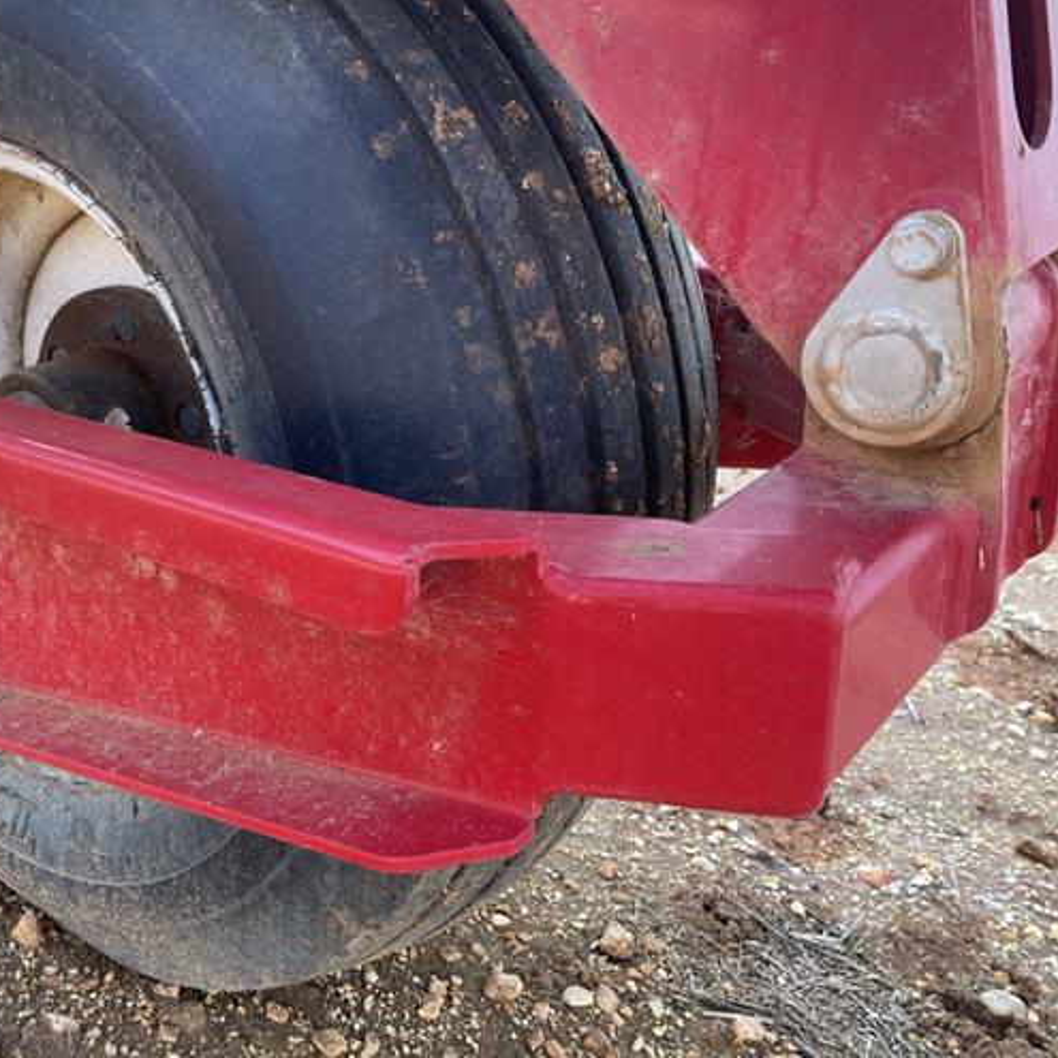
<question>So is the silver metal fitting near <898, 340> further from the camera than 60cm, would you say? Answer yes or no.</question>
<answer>yes</answer>
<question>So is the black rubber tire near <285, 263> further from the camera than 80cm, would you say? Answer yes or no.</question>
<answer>yes</answer>
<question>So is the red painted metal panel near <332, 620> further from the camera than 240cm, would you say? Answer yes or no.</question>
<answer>no</answer>
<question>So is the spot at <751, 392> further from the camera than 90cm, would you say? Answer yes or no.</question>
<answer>yes</answer>
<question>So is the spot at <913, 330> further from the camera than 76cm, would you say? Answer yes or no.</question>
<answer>yes</answer>
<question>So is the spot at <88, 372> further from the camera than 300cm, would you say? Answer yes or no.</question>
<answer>no</answer>
